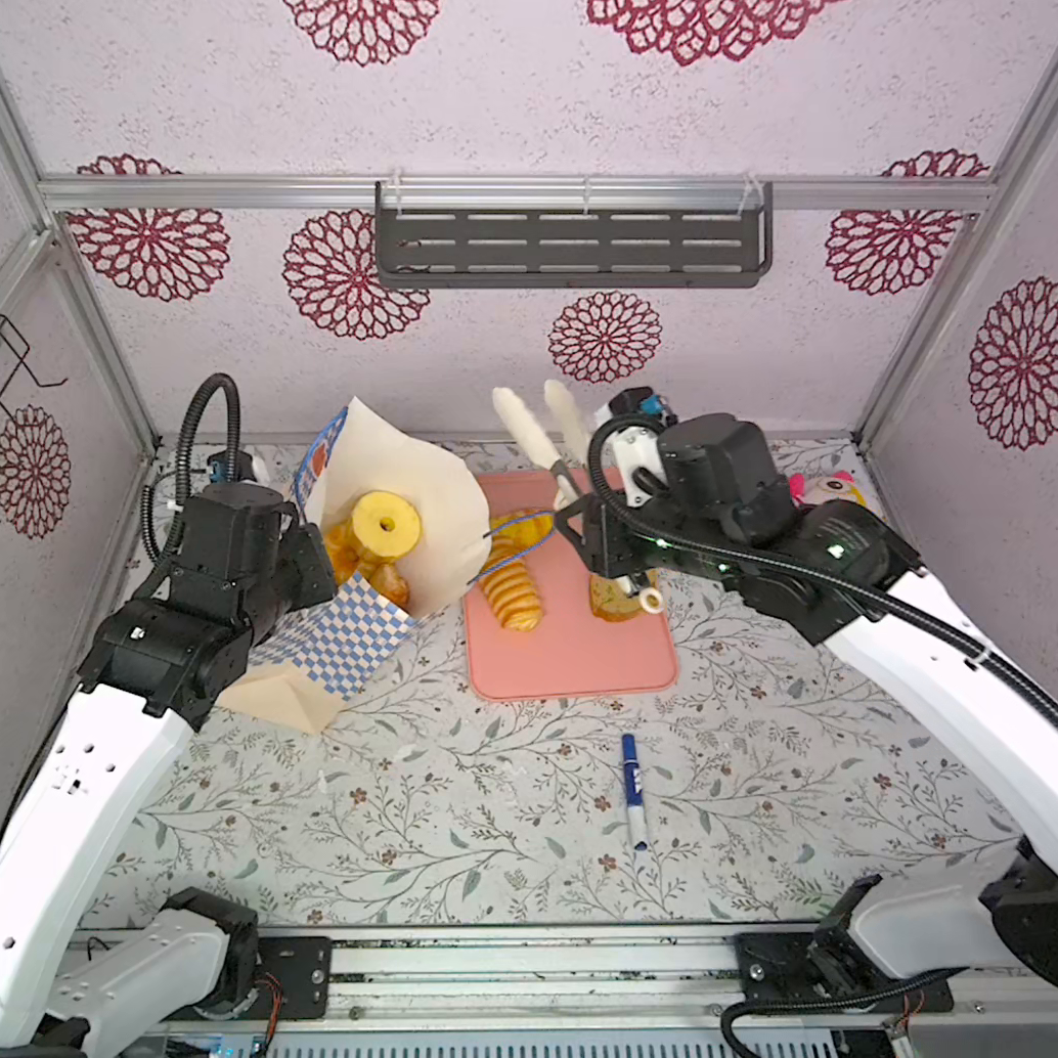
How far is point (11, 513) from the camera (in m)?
0.927
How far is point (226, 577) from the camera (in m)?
0.519
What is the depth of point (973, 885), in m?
0.517
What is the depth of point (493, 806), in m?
0.864
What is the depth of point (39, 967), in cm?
40.3
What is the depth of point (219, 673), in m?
0.496
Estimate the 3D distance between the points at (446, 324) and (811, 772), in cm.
76.4
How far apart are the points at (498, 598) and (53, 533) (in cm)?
60.2
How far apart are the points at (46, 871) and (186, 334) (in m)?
0.873
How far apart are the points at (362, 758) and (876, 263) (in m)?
0.953
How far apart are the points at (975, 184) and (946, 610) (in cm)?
77.2
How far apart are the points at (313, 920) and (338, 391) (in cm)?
75.1
